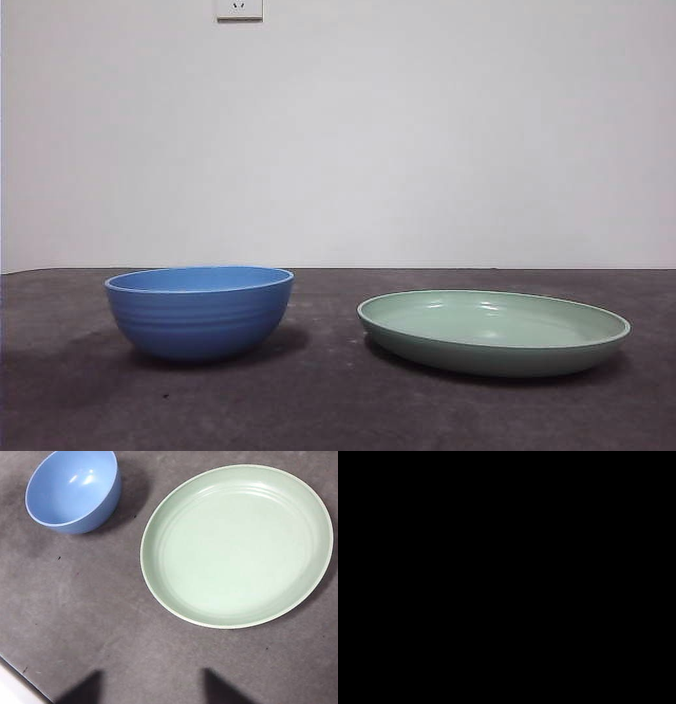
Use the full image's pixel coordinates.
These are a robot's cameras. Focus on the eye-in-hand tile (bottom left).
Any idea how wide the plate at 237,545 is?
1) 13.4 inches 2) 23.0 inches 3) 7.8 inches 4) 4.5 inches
3)
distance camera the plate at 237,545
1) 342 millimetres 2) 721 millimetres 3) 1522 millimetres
1)
